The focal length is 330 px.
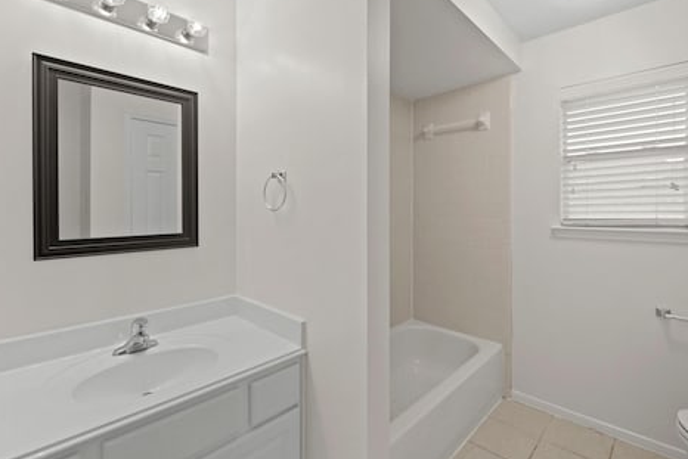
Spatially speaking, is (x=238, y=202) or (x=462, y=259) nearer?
(x=238, y=202)

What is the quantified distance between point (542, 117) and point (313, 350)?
2.07 m

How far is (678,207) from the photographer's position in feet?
6.04

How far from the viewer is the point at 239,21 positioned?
1666 millimetres

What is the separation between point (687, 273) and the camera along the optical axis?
1.83 m

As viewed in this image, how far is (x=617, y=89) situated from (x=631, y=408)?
72.9 inches

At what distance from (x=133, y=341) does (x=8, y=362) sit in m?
0.38

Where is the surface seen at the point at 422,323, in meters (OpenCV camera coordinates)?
(0.68, 0.79, 2.98)

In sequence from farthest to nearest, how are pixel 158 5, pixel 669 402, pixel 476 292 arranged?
pixel 476 292 > pixel 669 402 > pixel 158 5

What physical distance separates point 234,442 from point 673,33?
2864 mm

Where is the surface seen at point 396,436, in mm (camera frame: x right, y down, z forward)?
(233, 918, 1609)

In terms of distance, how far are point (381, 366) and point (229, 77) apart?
1.58 meters

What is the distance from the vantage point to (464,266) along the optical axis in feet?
8.85

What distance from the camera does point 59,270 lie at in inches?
50.3

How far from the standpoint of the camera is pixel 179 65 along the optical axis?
1522 mm

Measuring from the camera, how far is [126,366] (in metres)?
1.33

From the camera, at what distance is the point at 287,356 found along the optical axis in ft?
4.56

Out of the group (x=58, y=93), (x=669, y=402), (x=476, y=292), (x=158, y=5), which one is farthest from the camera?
(x=476, y=292)

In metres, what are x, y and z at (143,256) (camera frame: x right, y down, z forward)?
(-0.91, 0.11, 1.51)

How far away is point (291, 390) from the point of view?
1.42m

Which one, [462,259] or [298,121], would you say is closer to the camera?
[298,121]

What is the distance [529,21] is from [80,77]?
244 centimetres

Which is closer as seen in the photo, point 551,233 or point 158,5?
point 158,5
